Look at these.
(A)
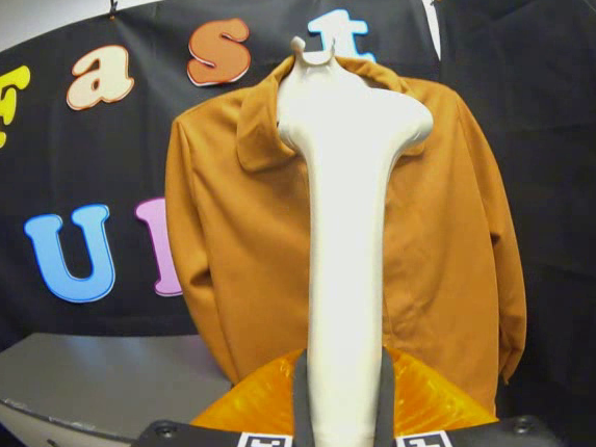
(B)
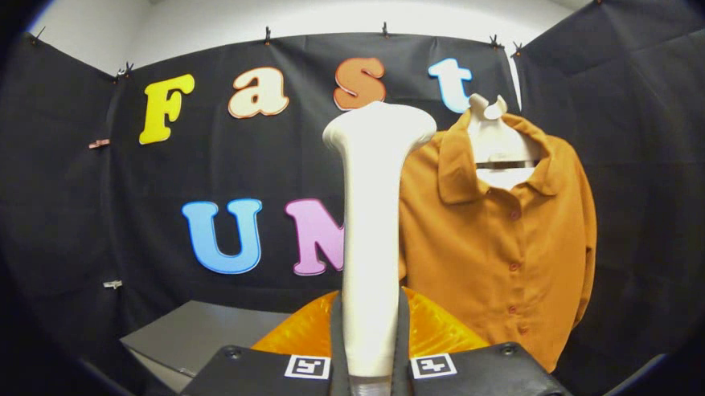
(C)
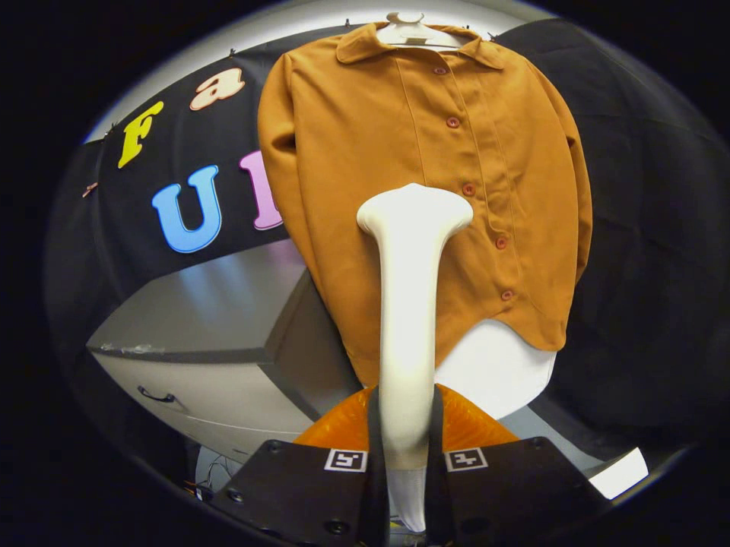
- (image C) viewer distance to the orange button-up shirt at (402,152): 261mm
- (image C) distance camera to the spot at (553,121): 220mm
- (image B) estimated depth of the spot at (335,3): 905mm
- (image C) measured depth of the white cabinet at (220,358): 171mm
